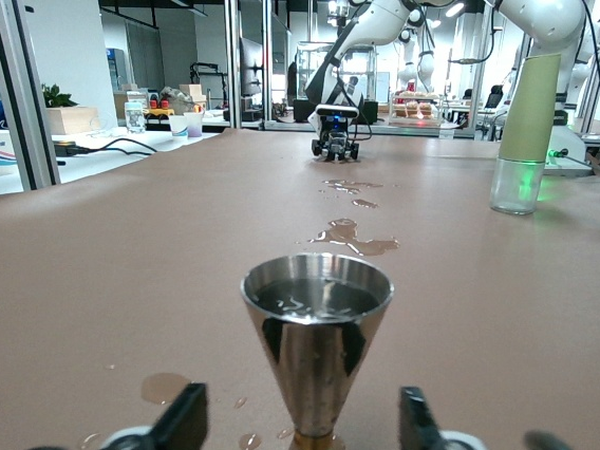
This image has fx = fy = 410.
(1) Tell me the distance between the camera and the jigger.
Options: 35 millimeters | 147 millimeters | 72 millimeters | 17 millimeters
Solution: 147 millimeters
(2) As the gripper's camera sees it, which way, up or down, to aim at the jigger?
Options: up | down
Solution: up
